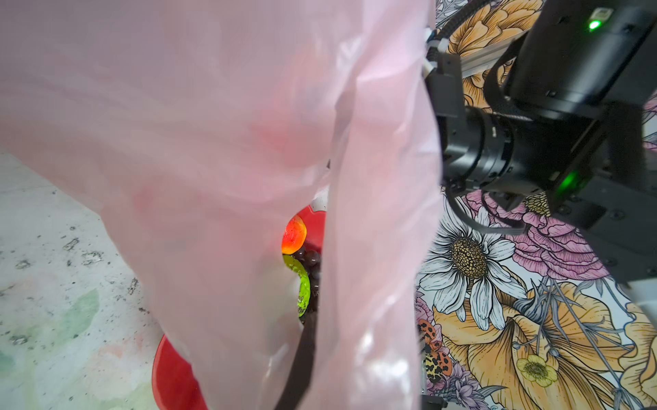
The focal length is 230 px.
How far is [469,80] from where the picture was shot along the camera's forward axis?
0.69 metres

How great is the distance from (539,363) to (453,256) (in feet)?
0.87

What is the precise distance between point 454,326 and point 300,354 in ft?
2.46

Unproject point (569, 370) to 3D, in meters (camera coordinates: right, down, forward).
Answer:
(0.536, 0.349, 0.497)

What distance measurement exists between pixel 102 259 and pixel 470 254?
0.75 metres

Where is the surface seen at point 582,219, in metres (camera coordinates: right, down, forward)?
(0.171, 0.014, 0.150)

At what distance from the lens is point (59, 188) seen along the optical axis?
171 mm

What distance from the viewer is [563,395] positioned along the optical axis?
498 mm

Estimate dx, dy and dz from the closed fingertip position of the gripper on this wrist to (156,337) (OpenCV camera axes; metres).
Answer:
(-0.148, 0.068, 0.115)

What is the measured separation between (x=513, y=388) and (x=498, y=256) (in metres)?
0.29

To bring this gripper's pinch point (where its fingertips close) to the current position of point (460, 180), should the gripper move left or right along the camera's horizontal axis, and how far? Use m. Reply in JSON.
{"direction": "right", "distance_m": 0.110}

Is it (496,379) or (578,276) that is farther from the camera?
(496,379)

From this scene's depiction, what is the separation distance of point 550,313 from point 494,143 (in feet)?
2.00

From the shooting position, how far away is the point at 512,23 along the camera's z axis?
565 mm

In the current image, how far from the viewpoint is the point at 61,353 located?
0.17 m

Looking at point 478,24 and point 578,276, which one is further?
point 478,24

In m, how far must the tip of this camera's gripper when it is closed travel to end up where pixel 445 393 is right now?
0.80

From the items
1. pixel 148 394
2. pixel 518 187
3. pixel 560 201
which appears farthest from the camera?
pixel 148 394

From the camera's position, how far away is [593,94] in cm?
14.2

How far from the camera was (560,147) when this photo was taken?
17.2cm

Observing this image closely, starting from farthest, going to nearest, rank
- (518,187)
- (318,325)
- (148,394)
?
(148,394) → (518,187) → (318,325)

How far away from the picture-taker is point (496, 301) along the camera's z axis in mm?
591

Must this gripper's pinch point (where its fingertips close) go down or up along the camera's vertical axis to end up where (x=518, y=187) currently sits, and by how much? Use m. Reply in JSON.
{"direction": "up", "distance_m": 0.058}

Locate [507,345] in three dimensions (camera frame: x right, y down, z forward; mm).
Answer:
(462, 342, 567)

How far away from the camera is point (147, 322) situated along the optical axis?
0.673 ft

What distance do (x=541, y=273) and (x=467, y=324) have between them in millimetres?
214

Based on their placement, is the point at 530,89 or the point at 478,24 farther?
the point at 478,24
